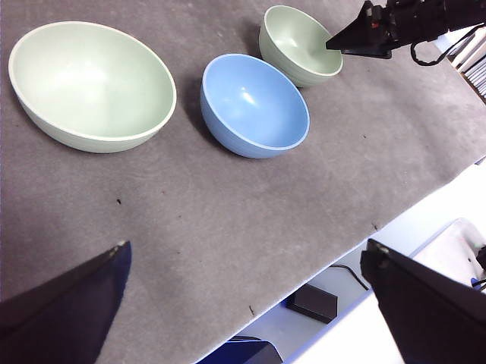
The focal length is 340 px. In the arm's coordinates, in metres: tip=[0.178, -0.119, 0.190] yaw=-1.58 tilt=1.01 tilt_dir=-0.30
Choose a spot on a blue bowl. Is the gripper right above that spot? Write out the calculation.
Blue bowl: at (255, 111)
Spot straight below the gripper: (149, 337)
Error right in the picture ≈ 0.091 m
Error up in the picture ≈ 0.282 m
Picture right, in the arm's axes = (cos(yaw), sin(yaw)) = (cos(-1.58), sin(-1.58)) = (-0.009, -1.000)
Picture up, in the arm's axes = (-sin(yaw), cos(yaw)) = (1.000, -0.009)
Move = error right × picture right + error up × picture up = 0.091 × (-0.009, -1.000) + 0.282 × (1.000, -0.009) = (0.281, -0.094) m
Goal = tip + move = (0.178, -0.119) + (0.281, -0.094) = (0.459, -0.213) m
Distance to move = √(0.281² + (-0.094)²) = 0.296 m
Lined up (within 0.02 m)? 0.296 ≥ 0.02, so no
